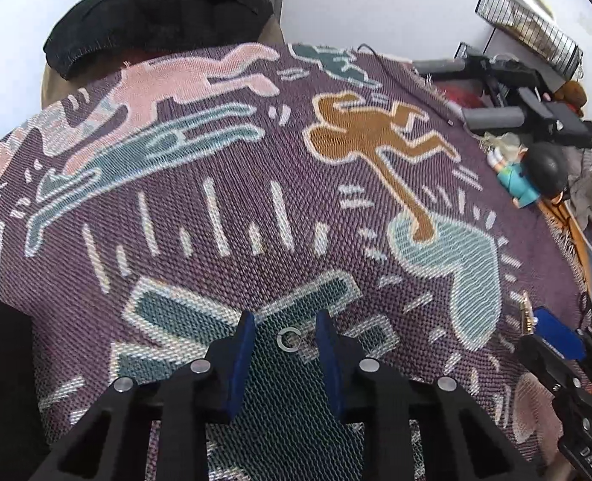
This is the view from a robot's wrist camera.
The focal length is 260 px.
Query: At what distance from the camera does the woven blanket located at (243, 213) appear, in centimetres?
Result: 16.4
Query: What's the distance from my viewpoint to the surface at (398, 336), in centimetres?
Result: 13.7
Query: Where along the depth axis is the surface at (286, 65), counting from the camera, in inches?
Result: 11.1
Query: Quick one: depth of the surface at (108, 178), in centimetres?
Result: 16.5
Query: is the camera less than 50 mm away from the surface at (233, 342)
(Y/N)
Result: N
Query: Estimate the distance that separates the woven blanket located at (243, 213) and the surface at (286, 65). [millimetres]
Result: 240
